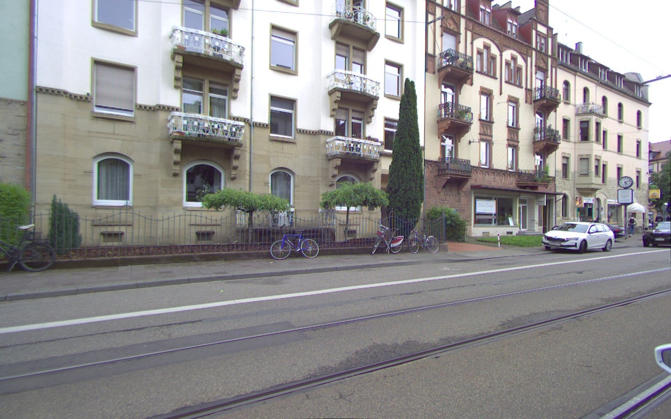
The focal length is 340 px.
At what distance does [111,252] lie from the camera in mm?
9023

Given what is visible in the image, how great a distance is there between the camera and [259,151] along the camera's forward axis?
1731cm

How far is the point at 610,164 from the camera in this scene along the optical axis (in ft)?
124

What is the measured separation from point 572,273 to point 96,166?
17.4 m

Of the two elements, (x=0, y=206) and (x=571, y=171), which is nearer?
(x=0, y=206)

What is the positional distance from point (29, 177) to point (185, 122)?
5.83 meters

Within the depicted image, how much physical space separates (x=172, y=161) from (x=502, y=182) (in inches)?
943

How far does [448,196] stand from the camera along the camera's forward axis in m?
24.3

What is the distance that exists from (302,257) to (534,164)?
27423mm

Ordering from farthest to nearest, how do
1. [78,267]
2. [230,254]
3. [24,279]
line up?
[230,254], [78,267], [24,279]

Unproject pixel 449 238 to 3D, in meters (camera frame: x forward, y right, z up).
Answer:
(20.38, 6.61, -1.50)

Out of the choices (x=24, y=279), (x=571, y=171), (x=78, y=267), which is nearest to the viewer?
(x=24, y=279)

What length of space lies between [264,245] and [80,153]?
882 cm

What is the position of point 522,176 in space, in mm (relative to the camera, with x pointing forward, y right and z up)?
(28972, 15563, 2854)

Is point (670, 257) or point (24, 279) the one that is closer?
point (24, 279)

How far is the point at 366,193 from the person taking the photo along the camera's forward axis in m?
14.1

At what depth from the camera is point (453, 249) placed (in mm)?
14897

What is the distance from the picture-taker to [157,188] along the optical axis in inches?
576

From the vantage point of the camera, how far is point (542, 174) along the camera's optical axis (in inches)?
1170

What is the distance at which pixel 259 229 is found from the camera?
49.6ft

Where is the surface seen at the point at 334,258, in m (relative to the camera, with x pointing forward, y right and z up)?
(10.77, -0.11, -1.39)

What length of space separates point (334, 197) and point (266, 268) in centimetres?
563

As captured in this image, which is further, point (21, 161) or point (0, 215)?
point (21, 161)
